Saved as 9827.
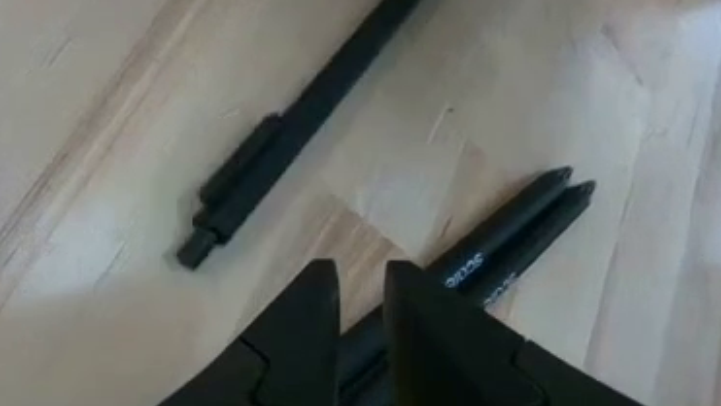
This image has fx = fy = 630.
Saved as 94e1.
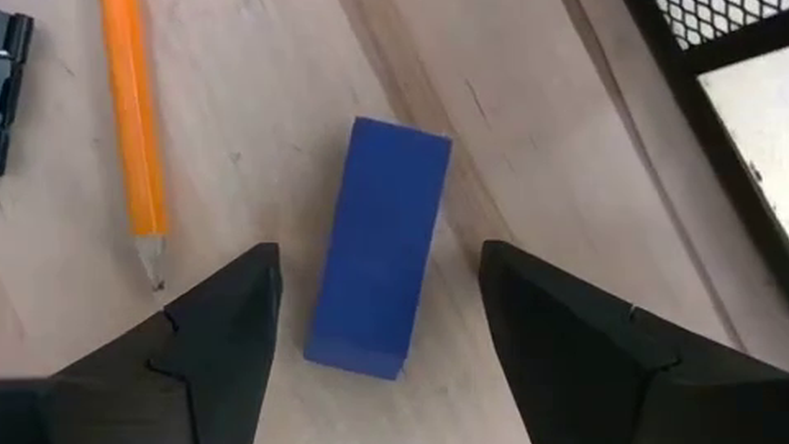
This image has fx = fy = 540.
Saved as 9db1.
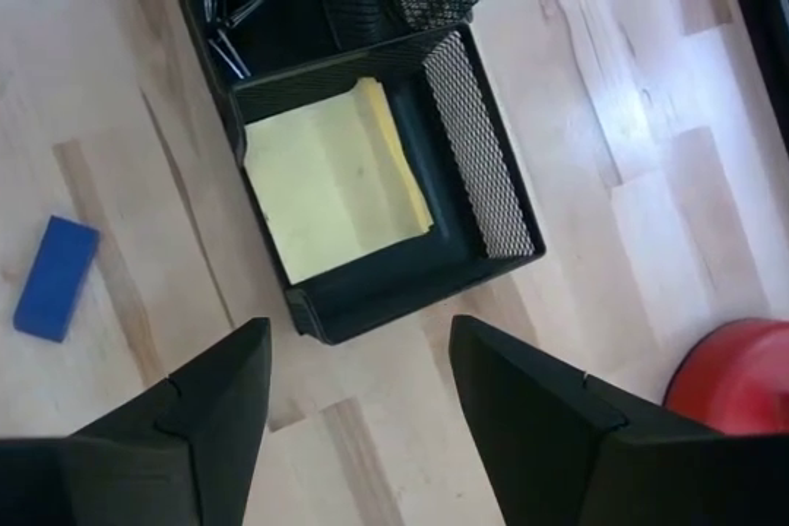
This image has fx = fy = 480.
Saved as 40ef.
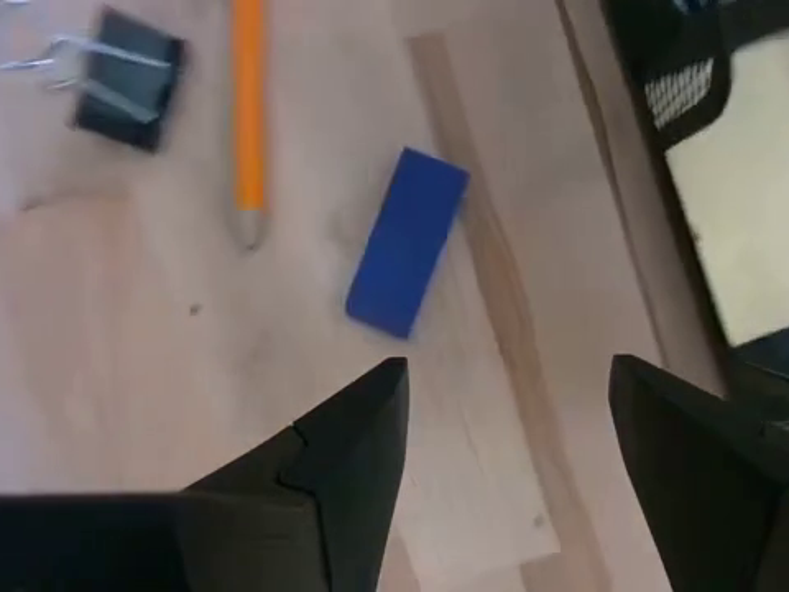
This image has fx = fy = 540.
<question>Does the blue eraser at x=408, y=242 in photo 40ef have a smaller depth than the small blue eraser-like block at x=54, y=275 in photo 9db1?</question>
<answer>Yes.</answer>
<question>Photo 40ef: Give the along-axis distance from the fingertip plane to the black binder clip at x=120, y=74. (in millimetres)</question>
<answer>59 mm.</answer>
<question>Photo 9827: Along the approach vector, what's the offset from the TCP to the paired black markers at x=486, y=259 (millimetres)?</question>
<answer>77 mm.</answer>
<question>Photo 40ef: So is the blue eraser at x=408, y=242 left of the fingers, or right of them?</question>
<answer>Left.</answer>
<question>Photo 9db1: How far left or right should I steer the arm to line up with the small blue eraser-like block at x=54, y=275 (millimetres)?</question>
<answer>123 mm to the left.</answer>
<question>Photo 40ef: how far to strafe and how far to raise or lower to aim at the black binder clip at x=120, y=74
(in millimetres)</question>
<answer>105 mm to the left, 61 mm up.</answer>
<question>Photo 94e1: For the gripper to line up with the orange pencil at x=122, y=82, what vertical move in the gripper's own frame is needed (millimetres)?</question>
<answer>38 mm up.</answer>
